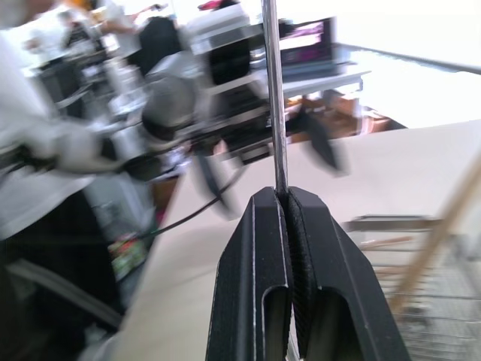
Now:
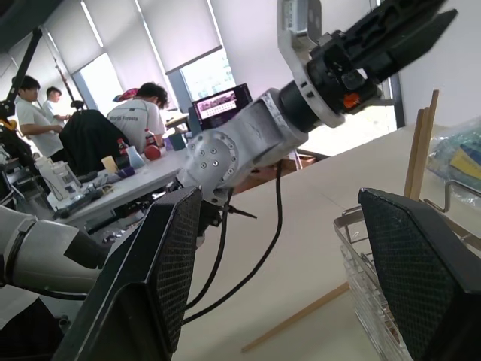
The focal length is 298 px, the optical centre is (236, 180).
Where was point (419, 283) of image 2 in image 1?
on the gripper
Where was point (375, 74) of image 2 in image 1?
moved
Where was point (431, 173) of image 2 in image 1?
out of view
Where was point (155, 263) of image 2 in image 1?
on the gripper
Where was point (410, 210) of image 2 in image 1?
on the gripper
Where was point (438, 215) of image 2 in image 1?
on the gripper
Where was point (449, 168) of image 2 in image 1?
out of view
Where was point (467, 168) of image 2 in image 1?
out of view
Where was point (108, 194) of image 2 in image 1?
hidden
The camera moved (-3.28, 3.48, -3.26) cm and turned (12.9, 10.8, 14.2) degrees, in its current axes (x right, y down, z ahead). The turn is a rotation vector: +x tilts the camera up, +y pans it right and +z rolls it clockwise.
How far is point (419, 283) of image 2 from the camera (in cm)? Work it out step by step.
Same point in image 1: it moves with the camera, so can't triangulate
Depth by eye: about 6.7 cm
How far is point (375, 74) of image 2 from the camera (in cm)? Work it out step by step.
Same point in image 1: it moved, so can't triangulate
Depth by eye: about 22.0 cm
